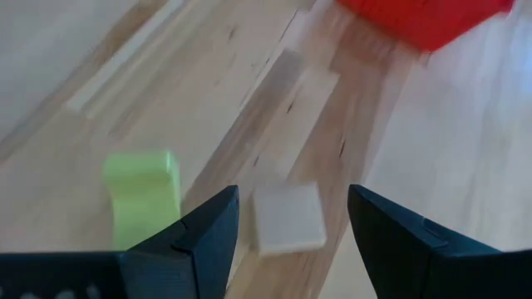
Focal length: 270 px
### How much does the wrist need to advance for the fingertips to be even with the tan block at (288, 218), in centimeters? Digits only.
3

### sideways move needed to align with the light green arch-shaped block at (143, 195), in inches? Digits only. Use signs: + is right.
-3

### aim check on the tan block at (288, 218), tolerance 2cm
no

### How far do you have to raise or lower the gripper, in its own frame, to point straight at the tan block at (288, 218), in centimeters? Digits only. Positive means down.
3

